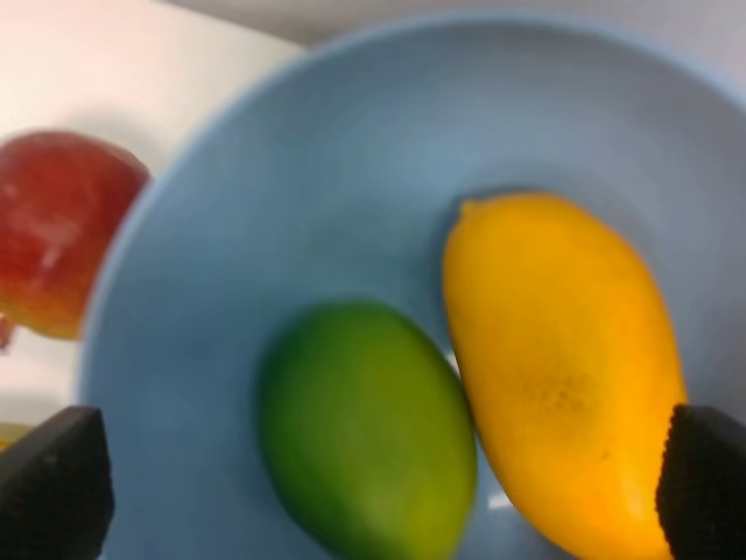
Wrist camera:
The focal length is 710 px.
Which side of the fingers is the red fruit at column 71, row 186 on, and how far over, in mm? Roughly 98mm left for the red fruit at column 71, row 186.
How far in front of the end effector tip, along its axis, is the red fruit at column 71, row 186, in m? Approximately 0.131m.
